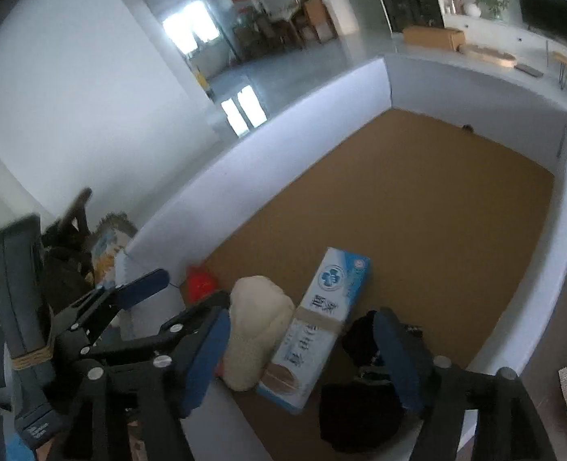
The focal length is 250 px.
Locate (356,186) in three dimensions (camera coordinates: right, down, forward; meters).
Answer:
(0.090, -0.056, 0.299)

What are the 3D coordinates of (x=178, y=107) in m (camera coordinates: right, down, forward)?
(-0.817, -0.952, 1.638)

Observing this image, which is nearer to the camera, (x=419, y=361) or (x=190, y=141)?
(x=419, y=361)

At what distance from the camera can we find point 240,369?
0.649 ft

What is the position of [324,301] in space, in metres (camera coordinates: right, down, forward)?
(0.033, 0.057, 0.193)

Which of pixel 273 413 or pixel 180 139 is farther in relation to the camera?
pixel 180 139

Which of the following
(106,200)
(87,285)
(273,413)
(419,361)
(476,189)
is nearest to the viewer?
(419,361)

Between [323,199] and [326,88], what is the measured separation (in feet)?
0.533

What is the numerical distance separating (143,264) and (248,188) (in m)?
0.174

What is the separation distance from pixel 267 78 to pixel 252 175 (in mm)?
3161

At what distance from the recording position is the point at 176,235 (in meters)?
0.302

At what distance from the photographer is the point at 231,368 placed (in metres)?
0.201

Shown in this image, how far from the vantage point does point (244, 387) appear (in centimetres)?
19.8

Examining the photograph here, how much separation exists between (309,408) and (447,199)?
25.4 cm

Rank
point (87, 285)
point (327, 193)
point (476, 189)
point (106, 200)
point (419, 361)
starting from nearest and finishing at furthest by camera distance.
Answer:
point (419, 361)
point (476, 189)
point (327, 193)
point (87, 285)
point (106, 200)

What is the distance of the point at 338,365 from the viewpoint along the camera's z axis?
0.185 meters

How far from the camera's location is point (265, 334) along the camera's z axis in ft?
0.658

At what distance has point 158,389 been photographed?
0.201 ft

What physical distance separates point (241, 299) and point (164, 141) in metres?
1.907

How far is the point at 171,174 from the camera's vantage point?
188.0 cm

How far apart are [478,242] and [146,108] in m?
2.017

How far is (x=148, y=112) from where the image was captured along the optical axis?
59.79 inches

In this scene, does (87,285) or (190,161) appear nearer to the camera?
(87,285)
